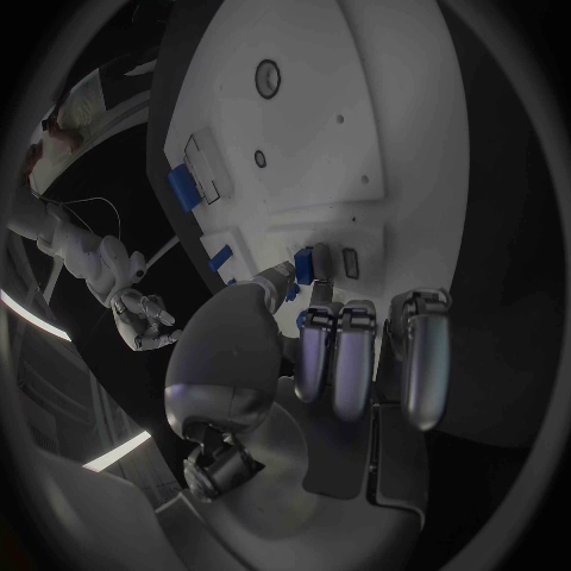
How far is it from the surface at column 273, row 143 over to the surface at column 278, row 106? Use cm. Round it.
Answer: Approximately 2 centimeters
What's the front-to-back distance from the surface at column 277, row 215 to the surface at column 209, row 253, relative to the camera? Use cm. Round it.
Answer: Approximately 17 centimeters
Estimate the true distance between the surface at column 416, row 249 and the surface at column 244, row 212. Use cm. Round it.
Answer: Approximately 18 centimeters
